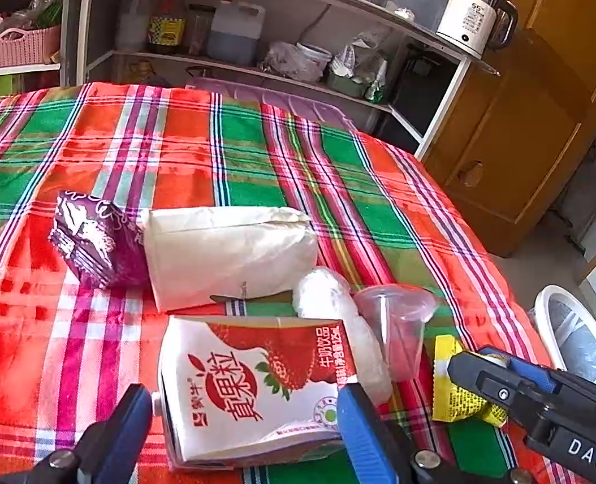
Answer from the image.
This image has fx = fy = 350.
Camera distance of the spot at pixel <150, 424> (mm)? I'd say 91 mm.
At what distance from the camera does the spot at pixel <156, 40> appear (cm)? Its depth is about 91.2 cm.
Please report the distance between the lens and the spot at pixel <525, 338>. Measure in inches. Approximately 9.7 in.
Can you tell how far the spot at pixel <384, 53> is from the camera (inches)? It's about 43.6 in away.
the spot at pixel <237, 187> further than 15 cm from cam yes
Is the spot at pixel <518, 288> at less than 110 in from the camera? yes
